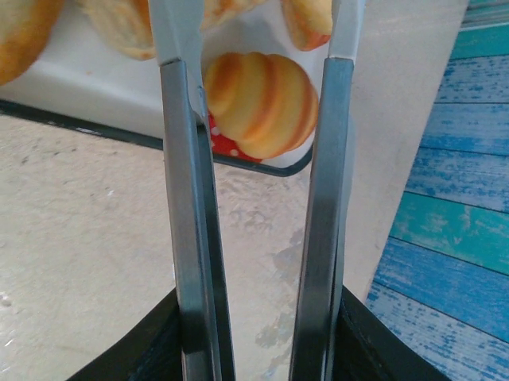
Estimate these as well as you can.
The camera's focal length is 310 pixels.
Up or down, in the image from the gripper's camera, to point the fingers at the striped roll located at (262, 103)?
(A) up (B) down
A
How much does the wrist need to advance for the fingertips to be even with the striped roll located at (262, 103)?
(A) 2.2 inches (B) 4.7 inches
B
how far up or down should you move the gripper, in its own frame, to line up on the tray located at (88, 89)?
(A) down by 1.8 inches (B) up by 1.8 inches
B
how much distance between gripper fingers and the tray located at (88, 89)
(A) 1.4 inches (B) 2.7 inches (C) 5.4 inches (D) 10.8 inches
C
